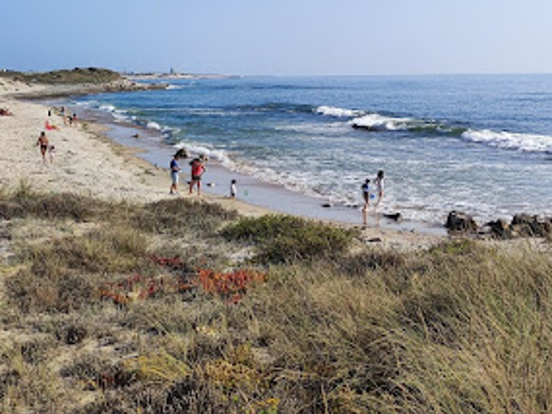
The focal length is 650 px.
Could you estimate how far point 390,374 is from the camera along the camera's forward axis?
4455mm

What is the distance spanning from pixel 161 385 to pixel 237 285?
364 centimetres

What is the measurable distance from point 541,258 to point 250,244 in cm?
682

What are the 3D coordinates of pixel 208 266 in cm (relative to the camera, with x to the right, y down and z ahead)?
(-112, 94, 1073)

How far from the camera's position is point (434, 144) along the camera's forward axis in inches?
1523

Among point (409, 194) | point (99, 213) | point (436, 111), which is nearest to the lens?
point (99, 213)

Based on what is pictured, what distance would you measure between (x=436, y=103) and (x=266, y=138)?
39426 mm

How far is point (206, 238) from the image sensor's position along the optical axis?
13.1 meters

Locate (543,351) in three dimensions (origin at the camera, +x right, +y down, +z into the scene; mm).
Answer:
(1458, 775, 3731)

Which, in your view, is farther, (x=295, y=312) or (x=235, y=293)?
(x=235, y=293)

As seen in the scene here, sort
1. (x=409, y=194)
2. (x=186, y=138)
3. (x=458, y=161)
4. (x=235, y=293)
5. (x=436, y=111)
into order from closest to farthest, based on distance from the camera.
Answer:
(x=235, y=293) → (x=409, y=194) → (x=458, y=161) → (x=186, y=138) → (x=436, y=111)

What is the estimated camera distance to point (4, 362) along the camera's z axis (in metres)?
6.50

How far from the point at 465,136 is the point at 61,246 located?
1392 inches

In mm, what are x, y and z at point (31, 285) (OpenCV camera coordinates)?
(-3314, 1043, 8770)

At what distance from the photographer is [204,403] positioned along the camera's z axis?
444 cm

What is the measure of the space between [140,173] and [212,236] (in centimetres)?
1407

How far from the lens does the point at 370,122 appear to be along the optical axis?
51.2 metres

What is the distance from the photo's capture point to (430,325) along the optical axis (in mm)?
5278

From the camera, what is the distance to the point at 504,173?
27.3 m

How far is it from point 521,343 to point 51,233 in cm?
1008

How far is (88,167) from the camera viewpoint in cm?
2591

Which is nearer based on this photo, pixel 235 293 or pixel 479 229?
pixel 235 293

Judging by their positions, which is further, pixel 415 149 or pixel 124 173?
pixel 415 149
